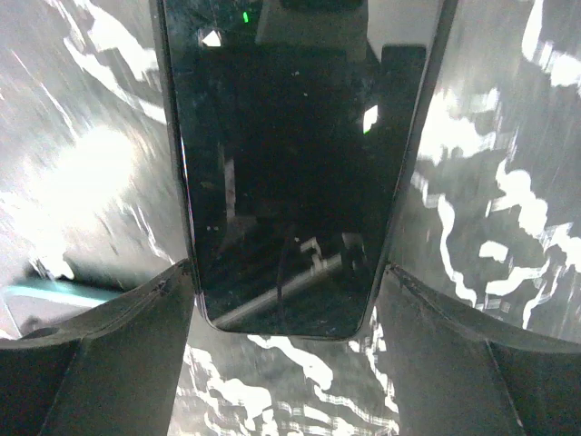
Operator: nearer the camera? the spot at pixel (97, 378) or the spot at pixel (556, 225)
Robot: the spot at pixel (97, 378)
Operator: Need depth of the spot at pixel (334, 385) from the camera.
Robot: 20.6 centimeters
Operator: Any idea how far the spot at pixel (334, 385) is from the spot at pixel (475, 65)?
Robot: 17.7 centimeters
Operator: Determine whether the spot at pixel (74, 211) is positioned farther from the camera than the spot at pixel (475, 65).
Robot: yes
Operator: Give the depth of the spot at pixel (315, 250) relative to the camera.
Robot: 12.8 centimeters
Operator: Check whether the distance from the camera to the spot at pixel (61, 256) exceeds 30 centimeters.
Robot: no
